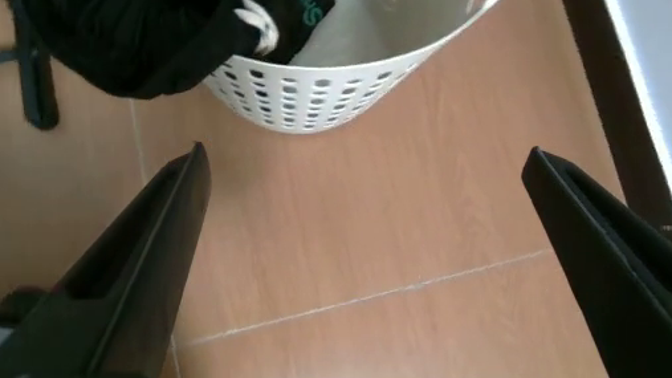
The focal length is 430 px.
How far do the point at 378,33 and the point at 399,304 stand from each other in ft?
1.471

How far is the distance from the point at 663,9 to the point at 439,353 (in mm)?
652

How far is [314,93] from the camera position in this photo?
0.486 metres

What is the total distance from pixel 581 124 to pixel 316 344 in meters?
0.613

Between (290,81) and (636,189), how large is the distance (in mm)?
683

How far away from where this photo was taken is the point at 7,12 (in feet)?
2.302

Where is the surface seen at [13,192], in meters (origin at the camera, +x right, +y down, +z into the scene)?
(-0.499, 0.006, 0.662)

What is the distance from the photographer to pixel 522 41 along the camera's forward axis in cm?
80.2

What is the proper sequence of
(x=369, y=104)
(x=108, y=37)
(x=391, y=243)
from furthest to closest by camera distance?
(x=391, y=243), (x=369, y=104), (x=108, y=37)

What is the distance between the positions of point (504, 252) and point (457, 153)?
18.6 centimetres

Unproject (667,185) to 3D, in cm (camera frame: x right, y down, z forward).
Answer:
(55.8, -0.7, 71.9)

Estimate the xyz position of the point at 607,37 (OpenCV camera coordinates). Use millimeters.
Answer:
(493, -274, 771)

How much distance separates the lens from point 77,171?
677mm

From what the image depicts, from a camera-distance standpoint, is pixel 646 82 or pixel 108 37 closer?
pixel 108 37

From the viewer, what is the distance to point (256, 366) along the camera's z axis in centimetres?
65.3

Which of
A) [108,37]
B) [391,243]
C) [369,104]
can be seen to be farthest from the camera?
[391,243]

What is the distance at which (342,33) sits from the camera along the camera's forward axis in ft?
2.395

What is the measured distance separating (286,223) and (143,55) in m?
0.385

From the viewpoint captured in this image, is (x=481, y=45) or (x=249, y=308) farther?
(x=481, y=45)

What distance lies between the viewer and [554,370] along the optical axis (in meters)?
0.699

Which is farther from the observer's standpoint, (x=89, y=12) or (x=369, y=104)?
(x=369, y=104)

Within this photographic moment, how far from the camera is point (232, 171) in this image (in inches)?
27.60

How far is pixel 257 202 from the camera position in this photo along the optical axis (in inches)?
27.45
